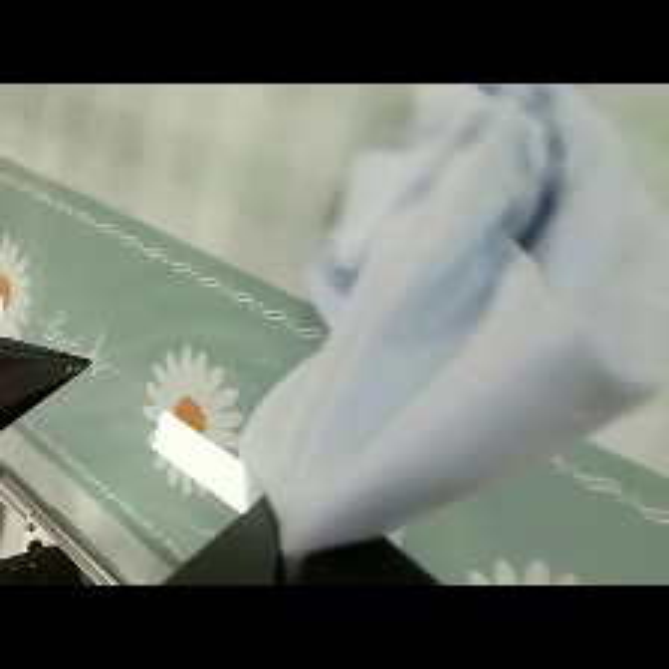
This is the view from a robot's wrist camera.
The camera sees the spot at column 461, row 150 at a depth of 383 mm.
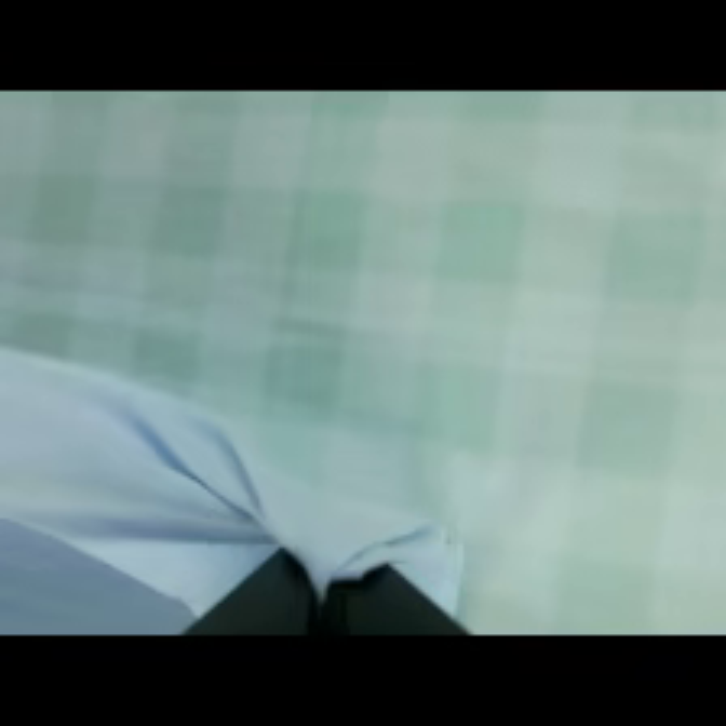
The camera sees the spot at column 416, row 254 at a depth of 391 mm.
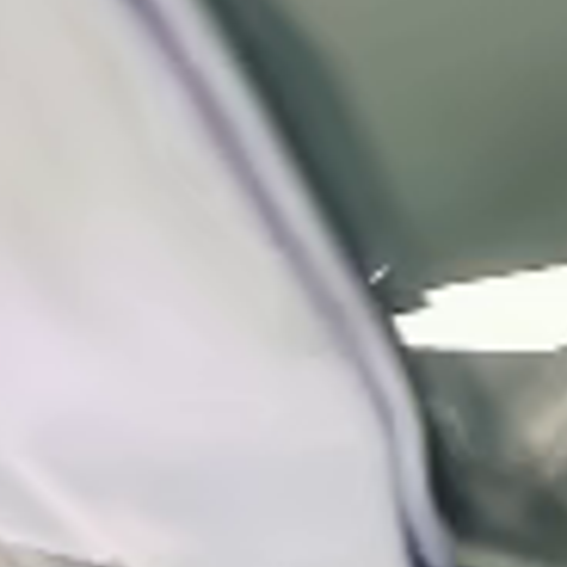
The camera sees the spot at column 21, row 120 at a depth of 186 mm.
